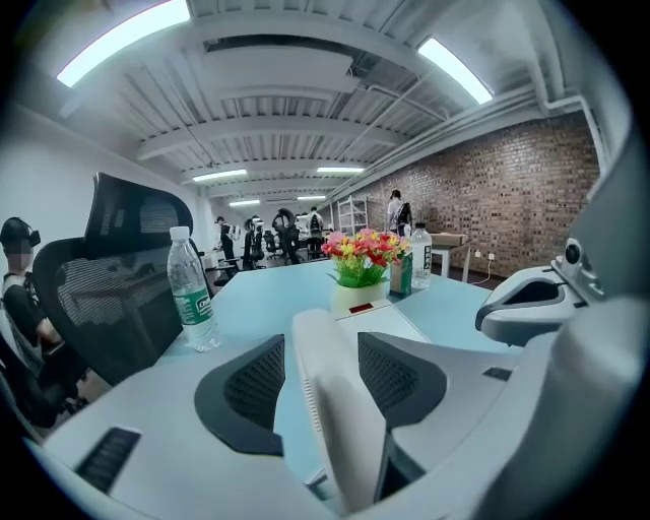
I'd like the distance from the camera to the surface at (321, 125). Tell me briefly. Roughly 2.29 metres.
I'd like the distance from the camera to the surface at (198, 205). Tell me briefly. Roughly 3.57 metres.
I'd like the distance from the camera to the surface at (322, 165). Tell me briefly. Roughly 4.07 metres.
